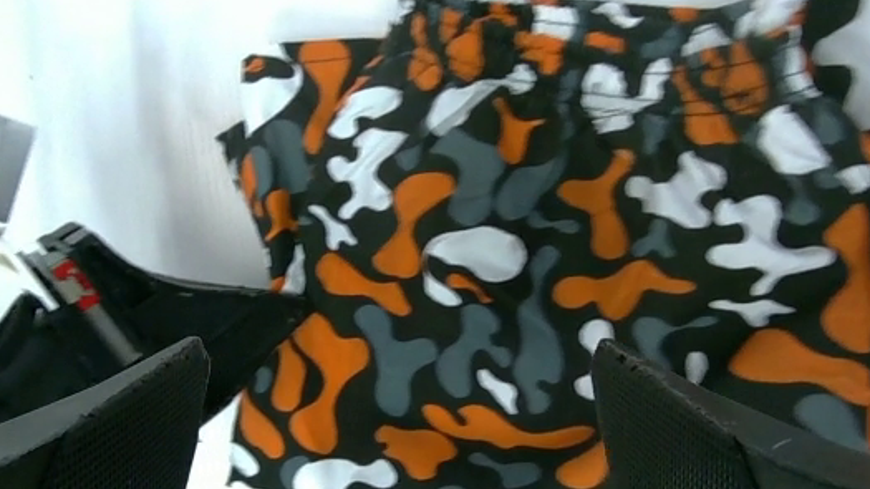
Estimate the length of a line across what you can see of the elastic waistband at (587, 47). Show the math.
Physical size: about 18.3 cm
Endpoints: (383, 50), (797, 45)
Size in pixels = sqrt((797 - 383)^2 + (50 - 45)^2) = 414 px
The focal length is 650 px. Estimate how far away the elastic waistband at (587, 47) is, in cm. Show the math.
Distance = focal length * physical size / size in pixels = 650 * 18.3 / 414 = 28.7 cm
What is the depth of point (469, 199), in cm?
30.4
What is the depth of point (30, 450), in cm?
7.8
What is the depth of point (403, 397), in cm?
33.2
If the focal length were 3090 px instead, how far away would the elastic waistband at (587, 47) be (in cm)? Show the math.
Distance = focal length * physical size / size in pixels = 3090 * 18.3 / 414 = 136.6 cm
